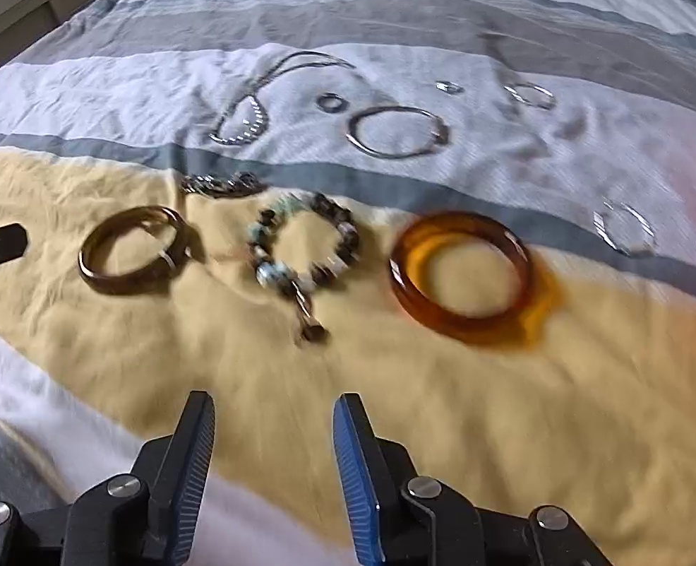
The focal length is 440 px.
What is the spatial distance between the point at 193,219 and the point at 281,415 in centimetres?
14.5

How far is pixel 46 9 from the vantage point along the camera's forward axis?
3.445 ft

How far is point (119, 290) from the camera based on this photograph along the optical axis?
22.8 cm

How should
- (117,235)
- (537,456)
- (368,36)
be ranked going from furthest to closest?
(368,36) → (117,235) → (537,456)

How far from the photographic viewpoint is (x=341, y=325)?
0.660 ft

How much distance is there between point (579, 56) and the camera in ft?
1.114

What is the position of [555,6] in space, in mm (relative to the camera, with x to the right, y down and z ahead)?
(282, -348, 430)

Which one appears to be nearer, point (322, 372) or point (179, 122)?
point (322, 372)

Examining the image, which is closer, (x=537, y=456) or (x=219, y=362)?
(x=537, y=456)

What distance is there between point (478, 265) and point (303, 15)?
1.321 ft

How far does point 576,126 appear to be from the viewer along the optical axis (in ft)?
0.921

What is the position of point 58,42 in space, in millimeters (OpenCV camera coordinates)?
(-524, -469, 597)

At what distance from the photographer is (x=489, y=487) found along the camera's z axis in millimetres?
153

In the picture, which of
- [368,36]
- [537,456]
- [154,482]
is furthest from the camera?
[368,36]

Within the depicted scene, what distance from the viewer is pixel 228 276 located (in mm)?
228

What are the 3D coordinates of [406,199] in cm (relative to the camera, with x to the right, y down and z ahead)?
(3.5, -4.8, 24.7)

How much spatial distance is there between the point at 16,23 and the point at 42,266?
1.433 m

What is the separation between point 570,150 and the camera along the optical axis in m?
0.266

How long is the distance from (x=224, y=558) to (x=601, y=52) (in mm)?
505

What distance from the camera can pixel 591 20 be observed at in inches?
15.82

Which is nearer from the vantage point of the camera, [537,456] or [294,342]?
[537,456]

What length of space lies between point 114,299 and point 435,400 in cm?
18.1

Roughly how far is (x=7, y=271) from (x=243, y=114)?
0.228 metres
